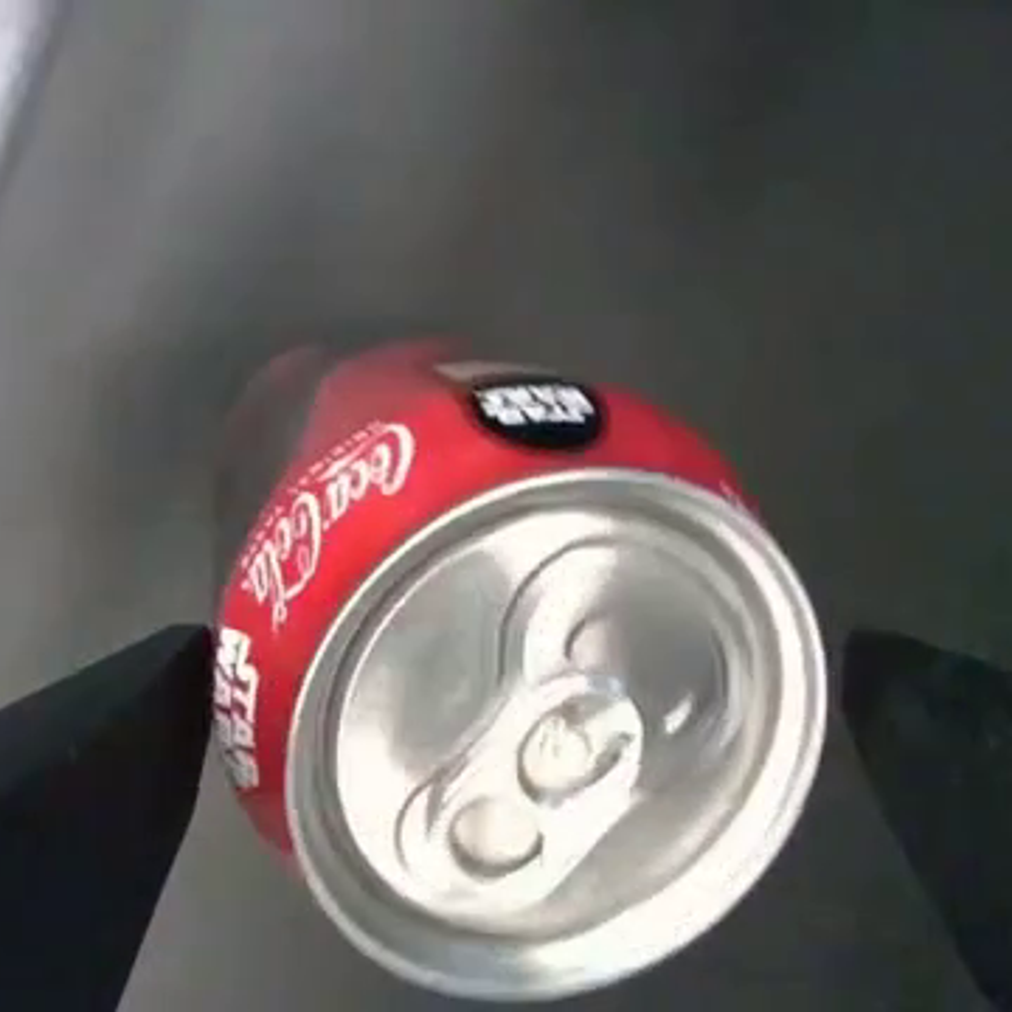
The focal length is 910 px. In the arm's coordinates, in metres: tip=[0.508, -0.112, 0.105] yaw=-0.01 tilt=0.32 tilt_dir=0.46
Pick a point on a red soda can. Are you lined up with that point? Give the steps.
Red soda can: pixel (521, 659)
Spot straight below the gripper: (541, 675)
Gap right in the picture ≈ -0.009 m
Gap up in the picture ≈ 0.010 m
Picture right, in the arm's axes = (cos(yaw), sin(yaw)) = (cos(-0.01), sin(-0.01)) = (1.000, -0.010)
Picture up, in the arm's axes = (-sin(yaw), cos(yaw)) = (0.010, 1.000)
Move = gap right × picture right + gap up × picture up = -0.009 × (1.000, -0.010) + 0.010 × (0.010, 1.000) = (-0.009, 0.010) m
New position = tip + move = (0.508, -0.112) + (-0.009, 0.010) = (0.499, -0.102) m
Length of the move = √((-0.009)² + 0.010²) = 0.013 m
Lined up (within 0.02 m)? 0.013 < 0.02, so yes
